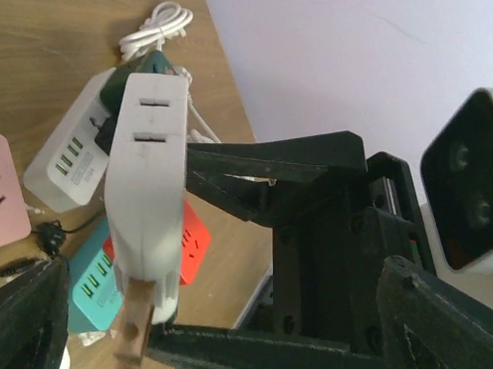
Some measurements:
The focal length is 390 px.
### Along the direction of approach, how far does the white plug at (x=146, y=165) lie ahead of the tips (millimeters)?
14 millimeters.

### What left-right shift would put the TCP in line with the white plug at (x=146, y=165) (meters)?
Left by 0.019 meters.

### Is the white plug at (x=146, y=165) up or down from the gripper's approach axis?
Up.

